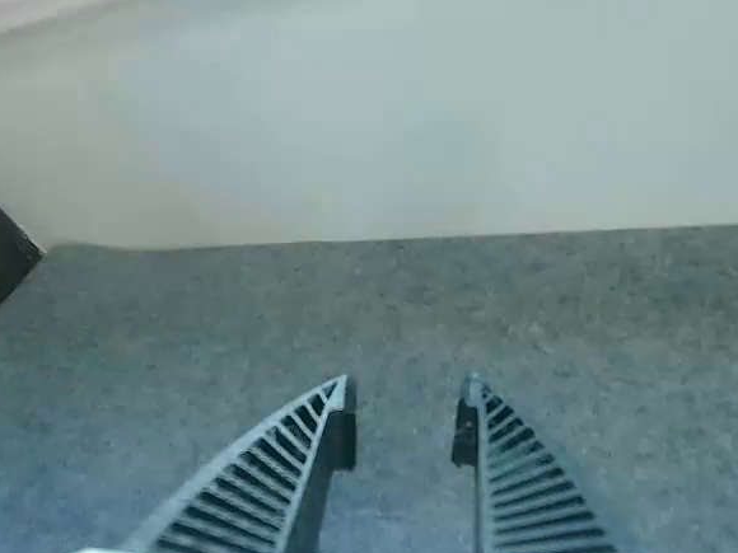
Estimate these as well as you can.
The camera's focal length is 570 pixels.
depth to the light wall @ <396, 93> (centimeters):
40.8
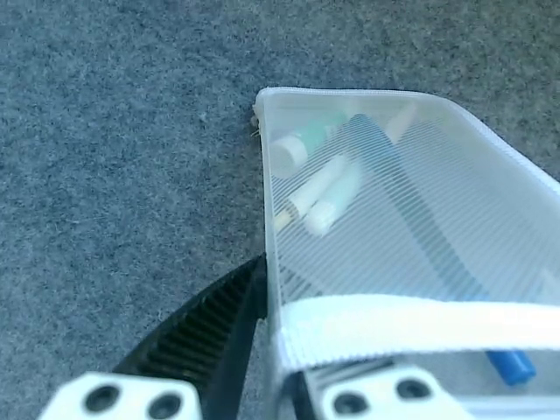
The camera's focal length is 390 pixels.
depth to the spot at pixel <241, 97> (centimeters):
26.3
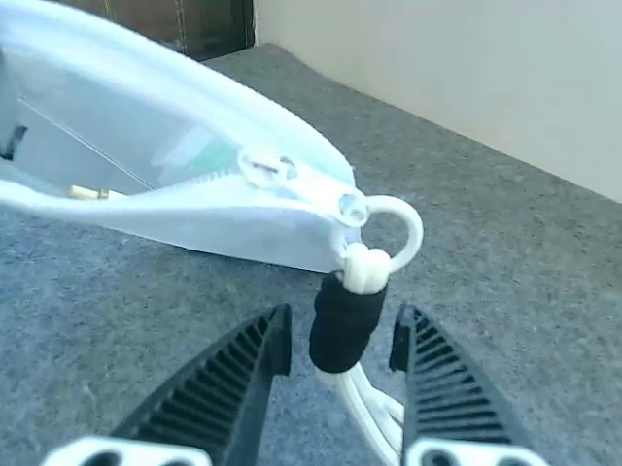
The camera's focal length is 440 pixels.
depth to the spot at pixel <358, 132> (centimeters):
46.1
